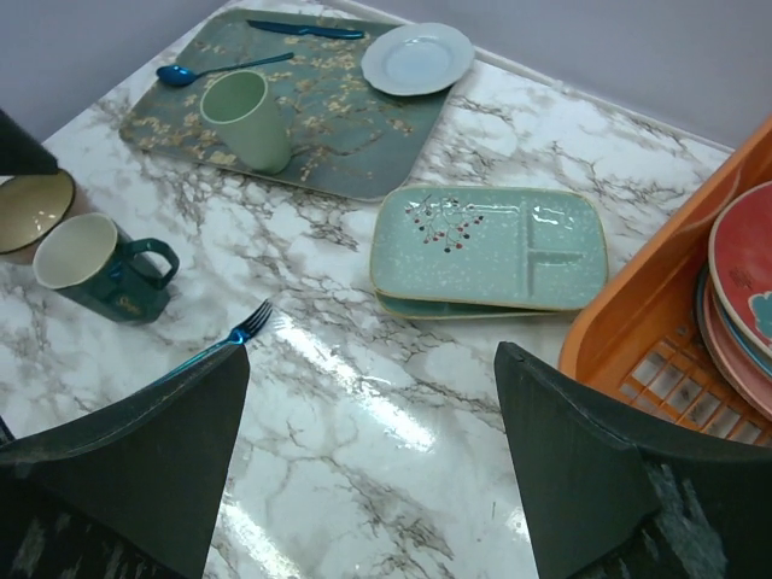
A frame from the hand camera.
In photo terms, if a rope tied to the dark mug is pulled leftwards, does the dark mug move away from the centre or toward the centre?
Away from the centre.
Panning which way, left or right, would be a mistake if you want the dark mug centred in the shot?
Right.
